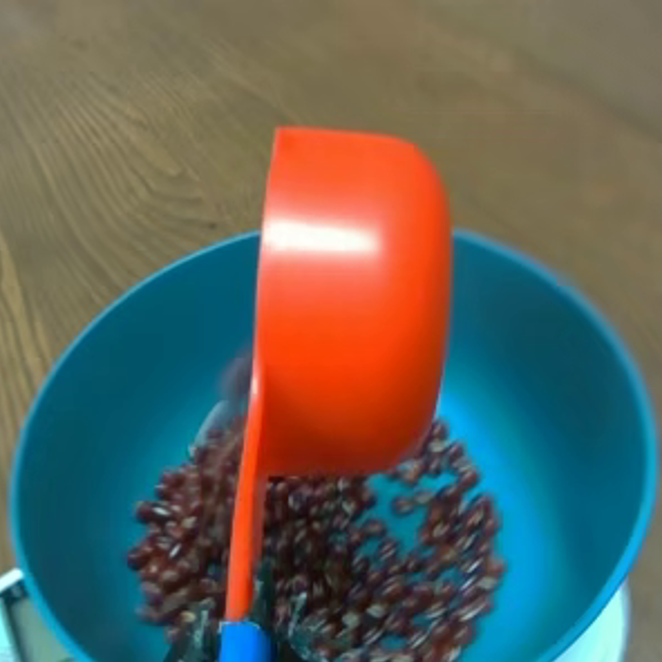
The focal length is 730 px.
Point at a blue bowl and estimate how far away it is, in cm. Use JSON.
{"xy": [546, 399], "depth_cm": 22.1}
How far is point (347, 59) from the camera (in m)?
0.55
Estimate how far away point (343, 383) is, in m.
0.11
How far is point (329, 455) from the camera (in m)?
0.12
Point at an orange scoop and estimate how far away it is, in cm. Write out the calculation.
Position in the image: (352, 280)
Opposite edges: (254, 371), (437, 390)
Span in pixels = √((437 - 254)² + (390 - 371)²) = 184 px
Real span ≈ 3.0 cm
Distance = focal length · real span / span in pixels = 730 · 3.0 / 184 = 11.9 cm
